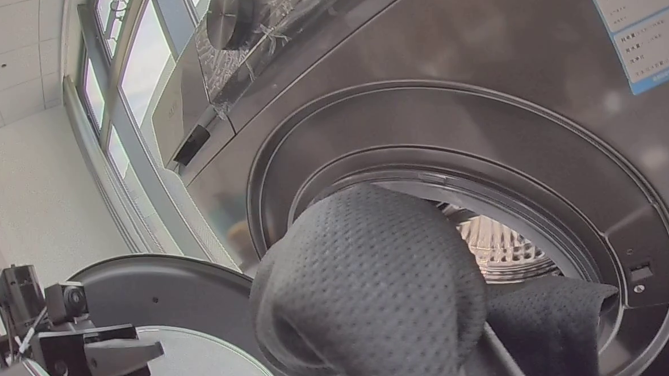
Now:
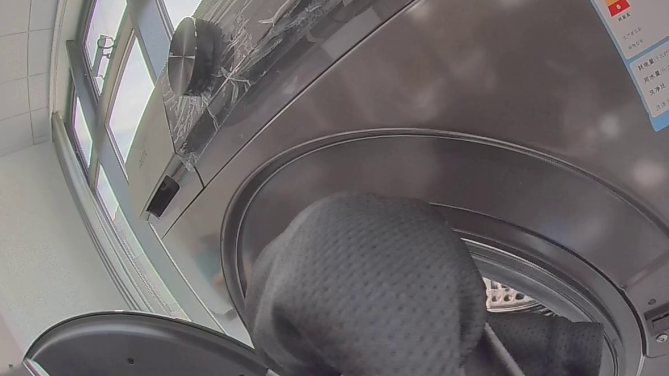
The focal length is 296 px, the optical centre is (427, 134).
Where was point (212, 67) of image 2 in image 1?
[251, 24]
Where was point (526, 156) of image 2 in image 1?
[523, 109]
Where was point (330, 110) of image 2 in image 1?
[359, 64]
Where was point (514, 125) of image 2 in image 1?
[514, 82]
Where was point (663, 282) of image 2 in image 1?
[640, 233]
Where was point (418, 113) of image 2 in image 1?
[435, 68]
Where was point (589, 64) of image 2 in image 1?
[579, 34]
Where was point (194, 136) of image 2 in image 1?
[229, 87]
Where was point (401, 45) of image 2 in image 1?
[423, 10]
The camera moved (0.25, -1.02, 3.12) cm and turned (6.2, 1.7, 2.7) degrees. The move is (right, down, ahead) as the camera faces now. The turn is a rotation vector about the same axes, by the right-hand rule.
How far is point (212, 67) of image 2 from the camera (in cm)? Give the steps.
Same point in image 1: (251, 24)
Lens distortion: too large to triangulate
Depth by eye ≈ 18.1 cm
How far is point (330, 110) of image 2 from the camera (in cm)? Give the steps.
Same point in image 1: (359, 64)
Lens distortion: small
With the camera's turn undone = (359, 64) rotated by (-6.2, -1.7, -2.7) degrees = (349, 100)
Disparity in x = 349 − 330 = 19 px
Pixels from centre = 349 − 427 = -78 px
Depth = (focal length × move right − pixels from centre × move ahead) / disparity = (296 × 0.25 − (-78) × 3.12) / 19 = (74 − (-243.36)) / 19 = 317.36 / 19 = 16.7 cm
